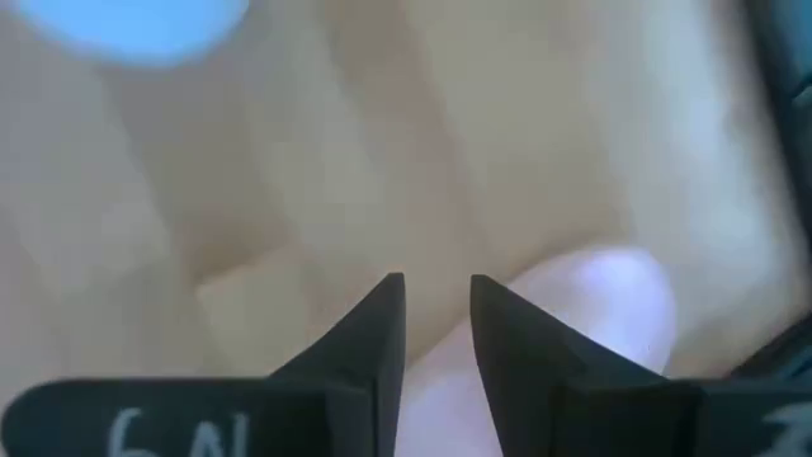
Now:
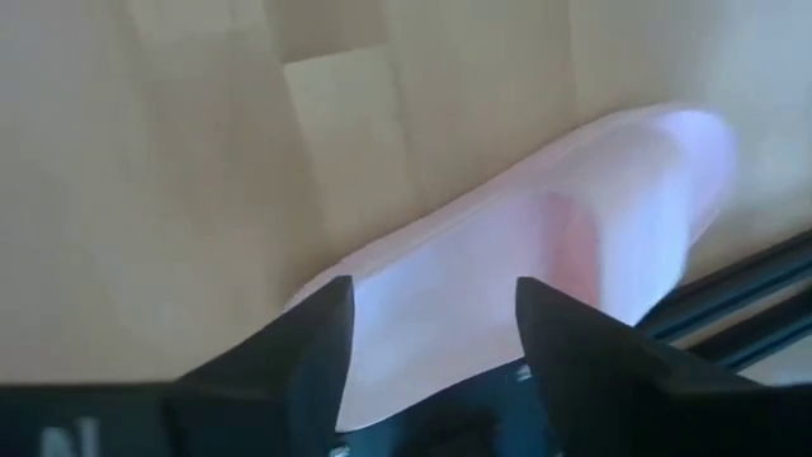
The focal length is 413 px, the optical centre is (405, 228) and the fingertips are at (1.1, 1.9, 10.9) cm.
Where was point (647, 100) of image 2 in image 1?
[572, 243]
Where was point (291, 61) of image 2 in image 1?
[204, 280]
